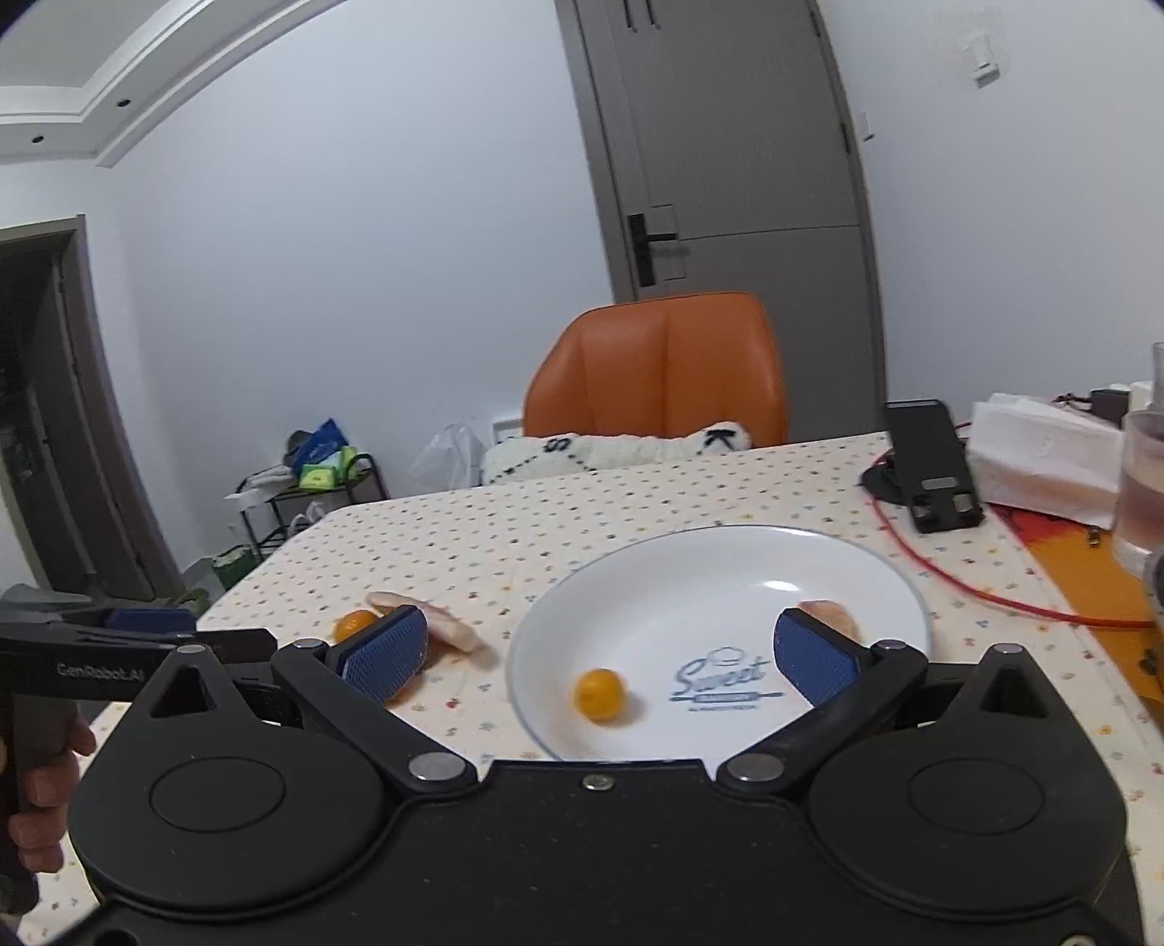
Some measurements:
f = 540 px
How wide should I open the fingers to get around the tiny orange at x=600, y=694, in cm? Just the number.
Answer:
2.5
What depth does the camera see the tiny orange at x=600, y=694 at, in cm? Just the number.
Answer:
24.4
